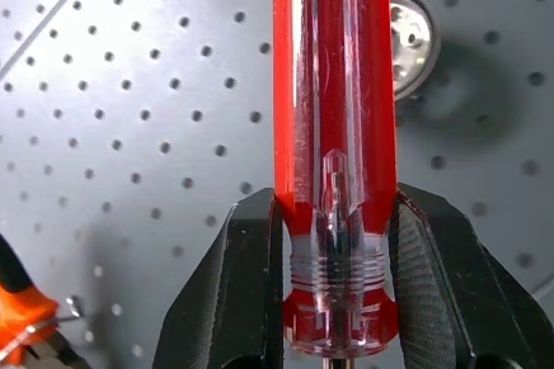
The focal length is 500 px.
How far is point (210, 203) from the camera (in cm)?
24.1
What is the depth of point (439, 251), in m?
0.072
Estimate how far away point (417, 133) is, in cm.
20.7
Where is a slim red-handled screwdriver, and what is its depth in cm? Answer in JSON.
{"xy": [336, 95], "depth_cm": 9.4}
